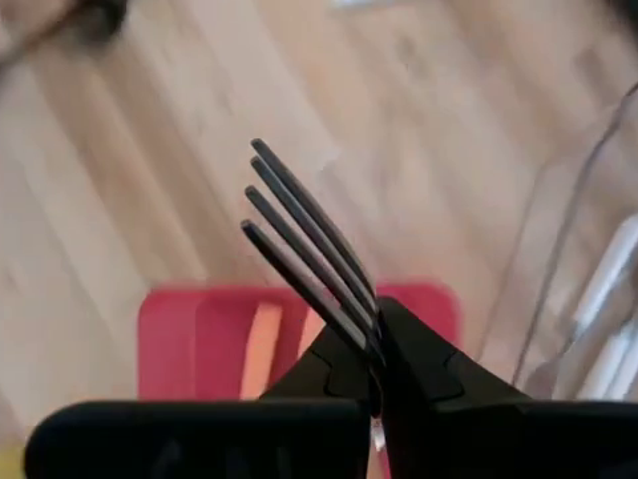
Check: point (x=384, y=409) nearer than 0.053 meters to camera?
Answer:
No
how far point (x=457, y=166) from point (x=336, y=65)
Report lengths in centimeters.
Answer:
11.9 centimeters
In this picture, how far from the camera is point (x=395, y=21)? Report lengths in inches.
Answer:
12.9 inches
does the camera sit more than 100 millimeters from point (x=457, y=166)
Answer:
Yes
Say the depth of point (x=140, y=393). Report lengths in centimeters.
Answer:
32.3 centimeters
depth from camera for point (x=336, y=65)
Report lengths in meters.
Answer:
0.329 meters
